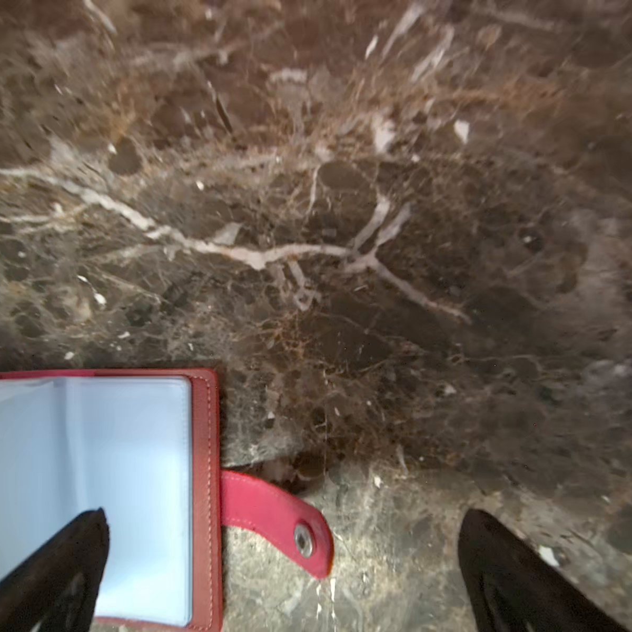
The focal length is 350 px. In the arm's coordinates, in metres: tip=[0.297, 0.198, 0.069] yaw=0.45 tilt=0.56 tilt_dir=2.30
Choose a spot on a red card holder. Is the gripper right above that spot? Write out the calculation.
Red card holder: pixel (233, 499)
Spot straight below the gripper: (303, 464)
Error right in the image ≈ -0.029 m
Error up in the image ≈ -0.014 m
Image right, in the arm's axes = (cos(yaw), sin(yaw)) = (cos(0.45), sin(0.45)) = (0.900, 0.435)
Image up, in the arm's axes = (-sin(yaw), cos(yaw)) = (-0.435, 0.900)
Move = error right × image right + error up × image up = -0.029 × (0.900, 0.435) + (-0.014) × (-0.435, 0.900) = (-0.020, -0.025) m
Target = tip + move = (0.297, 0.198) + (-0.020, -0.025) = (0.277, 0.173) m
Distance to move = √((-0.020)² + (-0.025)²) = 0.032 m
Lined up (within 0.02 m)? 0.032 ≥ 0.02, so no
